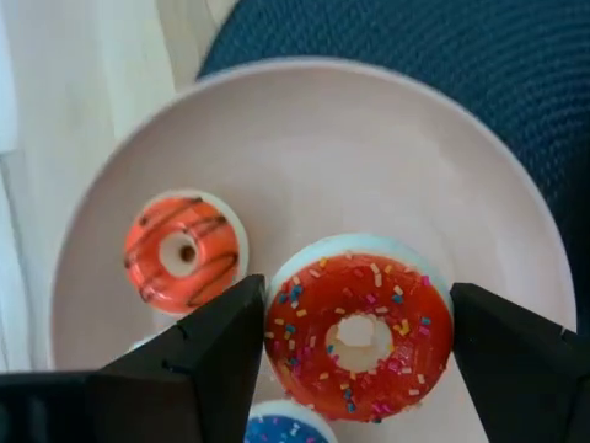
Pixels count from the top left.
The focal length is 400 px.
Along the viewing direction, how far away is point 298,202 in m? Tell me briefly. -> Point 298,202 sits about 0.164 m away.
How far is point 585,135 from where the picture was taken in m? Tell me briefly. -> I'd say 0.158 m.
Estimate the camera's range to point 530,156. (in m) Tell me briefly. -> I'd estimate 0.160 m.
